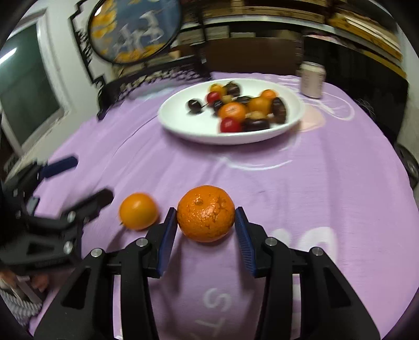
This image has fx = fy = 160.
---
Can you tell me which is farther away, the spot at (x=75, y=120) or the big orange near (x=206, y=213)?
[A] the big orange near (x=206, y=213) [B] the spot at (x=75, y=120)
[B] the spot at (x=75, y=120)
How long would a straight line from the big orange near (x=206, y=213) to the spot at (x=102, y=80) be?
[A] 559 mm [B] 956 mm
[A] 559 mm
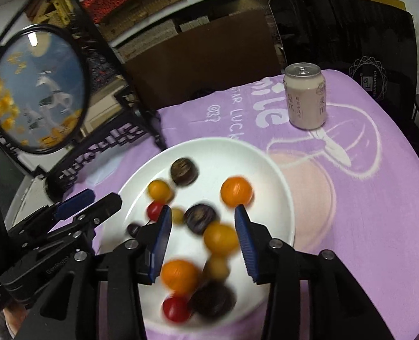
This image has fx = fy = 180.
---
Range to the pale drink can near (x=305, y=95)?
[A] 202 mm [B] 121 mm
[A] 202 mm
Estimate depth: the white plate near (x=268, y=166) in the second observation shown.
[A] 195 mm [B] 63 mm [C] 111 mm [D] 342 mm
[A] 195 mm
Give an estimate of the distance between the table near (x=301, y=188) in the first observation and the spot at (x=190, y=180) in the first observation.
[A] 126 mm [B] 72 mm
[A] 126 mm
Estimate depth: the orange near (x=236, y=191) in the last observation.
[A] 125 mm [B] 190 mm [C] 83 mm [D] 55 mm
[B] 190 mm
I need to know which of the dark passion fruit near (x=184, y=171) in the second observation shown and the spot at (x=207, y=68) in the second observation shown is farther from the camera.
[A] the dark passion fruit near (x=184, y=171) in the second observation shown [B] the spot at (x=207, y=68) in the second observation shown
[B] the spot at (x=207, y=68) in the second observation shown
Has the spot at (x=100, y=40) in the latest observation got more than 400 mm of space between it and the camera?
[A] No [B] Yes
[A] No
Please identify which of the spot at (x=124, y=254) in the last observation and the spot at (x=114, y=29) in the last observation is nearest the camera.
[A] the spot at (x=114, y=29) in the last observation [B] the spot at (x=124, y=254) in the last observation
[B] the spot at (x=124, y=254) in the last observation
